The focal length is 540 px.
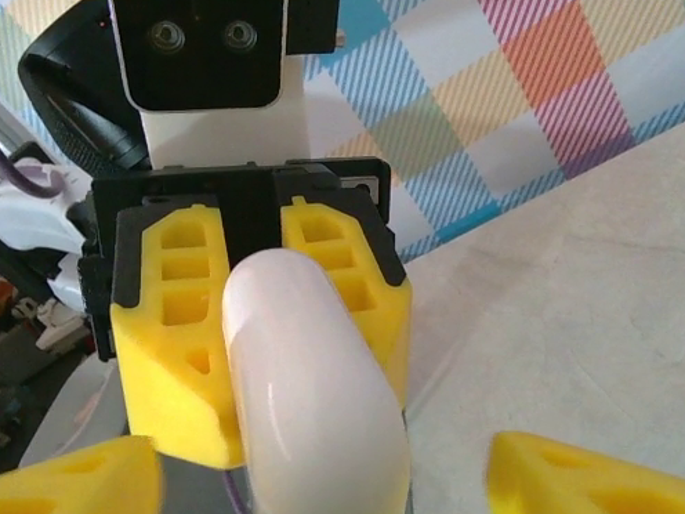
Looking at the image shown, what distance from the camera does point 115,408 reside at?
760mm

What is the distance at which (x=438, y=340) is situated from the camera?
0.565 m

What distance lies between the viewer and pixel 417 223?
735mm

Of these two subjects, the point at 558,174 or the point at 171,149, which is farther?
the point at 558,174

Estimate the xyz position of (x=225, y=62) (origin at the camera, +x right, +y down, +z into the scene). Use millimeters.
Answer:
(-30, -50, 139)

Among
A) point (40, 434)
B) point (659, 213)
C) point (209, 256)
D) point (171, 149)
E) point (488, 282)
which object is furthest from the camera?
point (40, 434)

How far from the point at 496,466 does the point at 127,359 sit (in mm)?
73

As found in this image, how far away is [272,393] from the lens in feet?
0.251

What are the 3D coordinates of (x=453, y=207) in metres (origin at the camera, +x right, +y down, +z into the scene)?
(0.145, -0.064, 0.722)

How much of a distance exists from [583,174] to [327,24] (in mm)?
552

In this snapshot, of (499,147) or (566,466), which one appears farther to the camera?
(499,147)

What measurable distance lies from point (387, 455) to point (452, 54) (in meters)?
0.609

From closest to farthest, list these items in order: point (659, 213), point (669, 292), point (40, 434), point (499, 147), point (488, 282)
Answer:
point (669, 292), point (659, 213), point (488, 282), point (499, 147), point (40, 434)

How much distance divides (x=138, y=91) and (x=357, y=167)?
0.240 ft

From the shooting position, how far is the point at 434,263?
0.668m

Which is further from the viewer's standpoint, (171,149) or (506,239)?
(506,239)

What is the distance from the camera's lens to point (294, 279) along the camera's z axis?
94mm

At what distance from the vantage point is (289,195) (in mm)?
147

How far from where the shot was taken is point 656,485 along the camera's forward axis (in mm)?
72

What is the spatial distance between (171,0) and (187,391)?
90mm

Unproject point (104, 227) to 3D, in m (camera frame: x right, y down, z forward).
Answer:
(-0.069, -0.009, 0.154)

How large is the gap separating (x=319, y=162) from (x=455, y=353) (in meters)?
0.396

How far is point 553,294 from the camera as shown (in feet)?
1.706
